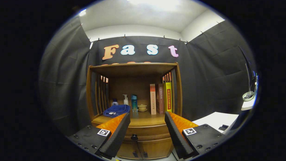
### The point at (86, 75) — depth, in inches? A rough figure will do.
40 in

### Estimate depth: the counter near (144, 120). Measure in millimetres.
436 mm

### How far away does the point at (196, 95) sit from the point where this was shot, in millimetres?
1138 mm

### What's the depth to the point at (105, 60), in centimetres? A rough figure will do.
118 cm

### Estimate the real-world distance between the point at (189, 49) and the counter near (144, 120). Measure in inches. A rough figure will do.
74 in

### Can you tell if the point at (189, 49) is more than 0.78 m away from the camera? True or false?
true

